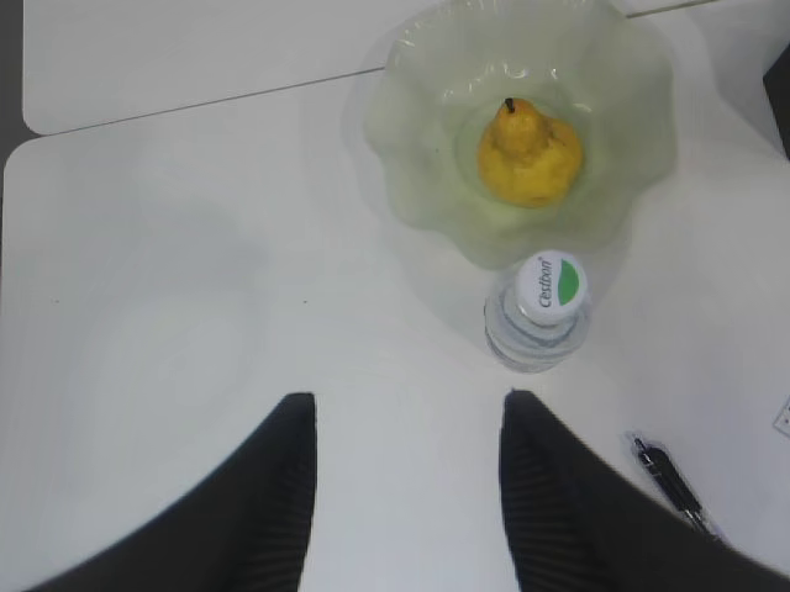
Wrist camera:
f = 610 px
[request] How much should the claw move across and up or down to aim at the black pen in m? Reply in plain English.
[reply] The sideways and vertical offset from the gripper's axis to the black pen is 0.170 m to the right and 0.189 m down.
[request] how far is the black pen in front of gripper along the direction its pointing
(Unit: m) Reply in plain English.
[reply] The remaining forward travel before the fingers are even with the black pen is 0.238 m.
